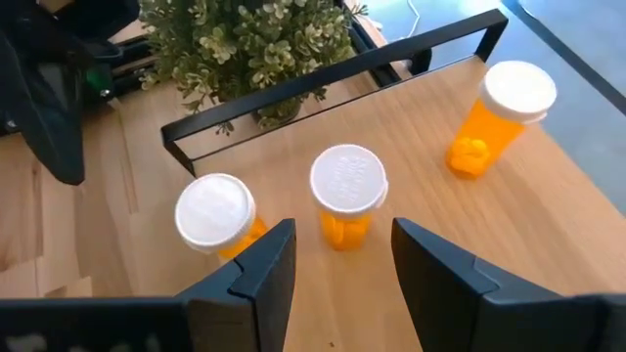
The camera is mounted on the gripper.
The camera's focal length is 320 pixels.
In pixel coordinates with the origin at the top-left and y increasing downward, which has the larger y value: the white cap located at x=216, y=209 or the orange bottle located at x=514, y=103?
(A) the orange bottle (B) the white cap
(B) the white cap
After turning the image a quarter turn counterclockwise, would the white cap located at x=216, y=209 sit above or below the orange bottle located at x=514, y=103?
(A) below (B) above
(A) below
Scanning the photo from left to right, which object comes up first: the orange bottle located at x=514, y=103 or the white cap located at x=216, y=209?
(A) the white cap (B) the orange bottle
(A) the white cap
